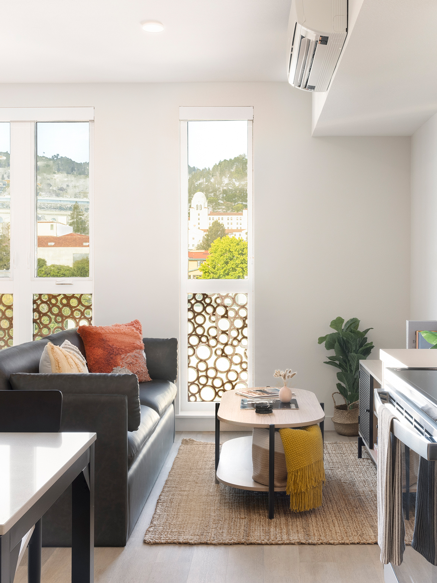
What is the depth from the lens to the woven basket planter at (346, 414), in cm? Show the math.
Edges: (339, 392), (339, 434)
Actual size across the line of sight ≈ 31.2 cm
Size in the image = 434 - 392 = 42 px
Focal length ≈ 570 px
Depth = focal length × actual size / size in the image = 570 × 31.2 / 42 = 423.4 cm
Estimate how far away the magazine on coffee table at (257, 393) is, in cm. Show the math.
Edges: (235, 393), (279, 390)
Actual size across the line of sight ≈ 26.1 cm
Size in the image = √((279 - 235)² + (393 - 390)²) = 44 px
Depth = focal length × actual size / size in the image = 570 × 26.1 / 44 = 338.1 cm
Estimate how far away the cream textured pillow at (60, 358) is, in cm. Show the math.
Edges: (39, 360), (86, 360)
Actual size across the line of sight ≈ 24.1 cm
Size in the image = 86 - 39 = 47 px
Depth = focal length × actual size / size in the image = 570 × 24.1 / 47 = 292.3 cm
